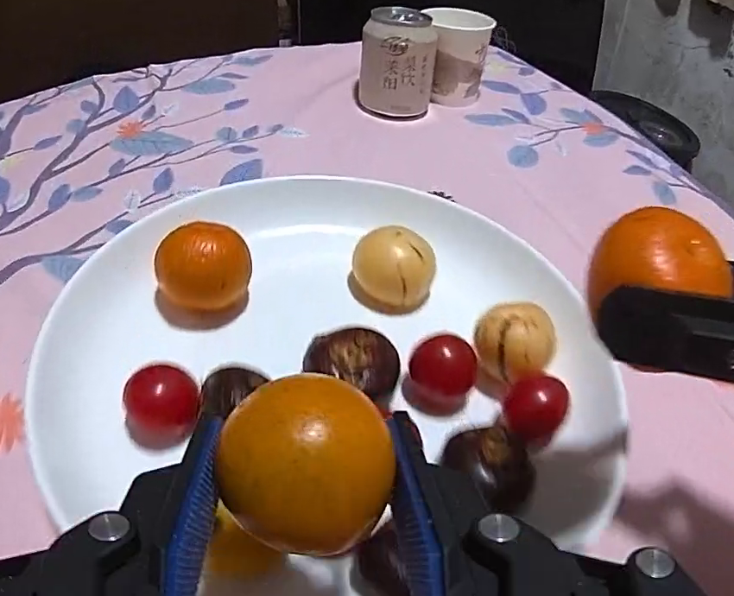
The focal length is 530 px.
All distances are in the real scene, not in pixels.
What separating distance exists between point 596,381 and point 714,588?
0.120 m

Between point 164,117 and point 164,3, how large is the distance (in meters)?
0.847

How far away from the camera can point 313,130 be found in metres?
0.419

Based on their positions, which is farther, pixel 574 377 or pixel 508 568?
pixel 574 377

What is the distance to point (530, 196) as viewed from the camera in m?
0.384

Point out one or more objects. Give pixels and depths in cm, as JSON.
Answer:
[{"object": "smooth orange fruit", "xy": [307, 465], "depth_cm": 9.2}, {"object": "white plate", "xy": [310, 212], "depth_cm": 30.5}, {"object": "paper cup", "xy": [463, 57], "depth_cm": 44.8}, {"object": "drink can", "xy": [398, 63], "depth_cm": 41.6}]

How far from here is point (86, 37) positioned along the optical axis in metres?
0.978

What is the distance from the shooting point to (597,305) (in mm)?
131

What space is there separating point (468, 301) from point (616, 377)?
3.69 inches

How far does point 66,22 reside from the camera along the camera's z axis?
0.934m

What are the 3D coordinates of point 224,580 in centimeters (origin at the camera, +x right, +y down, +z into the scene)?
(-4.7, 10.0, 16.2)

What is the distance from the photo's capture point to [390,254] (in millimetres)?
260

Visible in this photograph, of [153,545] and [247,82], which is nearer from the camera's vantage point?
[153,545]

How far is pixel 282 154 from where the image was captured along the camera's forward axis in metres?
0.390

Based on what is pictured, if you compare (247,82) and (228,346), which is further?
(247,82)

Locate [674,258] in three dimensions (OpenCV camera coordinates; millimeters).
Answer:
(79, -10, 119)

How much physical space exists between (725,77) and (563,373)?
147.8 centimetres

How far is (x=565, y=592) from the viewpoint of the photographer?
6.4cm
